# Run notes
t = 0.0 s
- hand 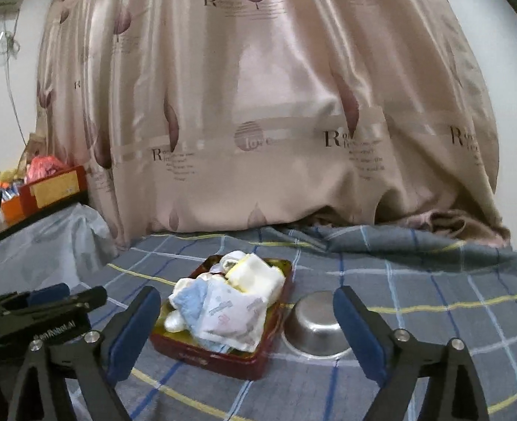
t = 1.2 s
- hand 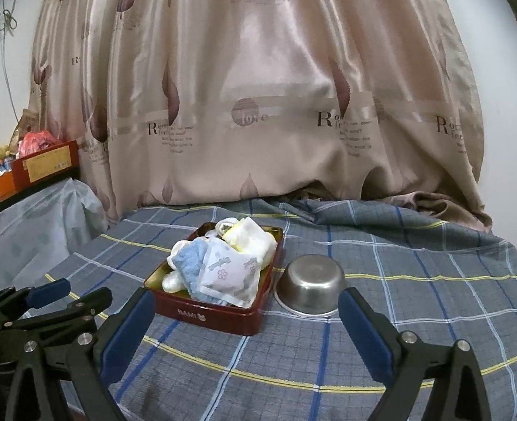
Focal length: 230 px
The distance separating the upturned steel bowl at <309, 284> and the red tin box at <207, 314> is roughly 5.8 inches.
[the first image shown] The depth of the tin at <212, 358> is 9.0 inches.
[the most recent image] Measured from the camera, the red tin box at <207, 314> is 10.5 inches away.
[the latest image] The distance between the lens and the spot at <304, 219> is 22.0 inches.
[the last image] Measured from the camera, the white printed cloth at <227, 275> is 11.6 inches away.
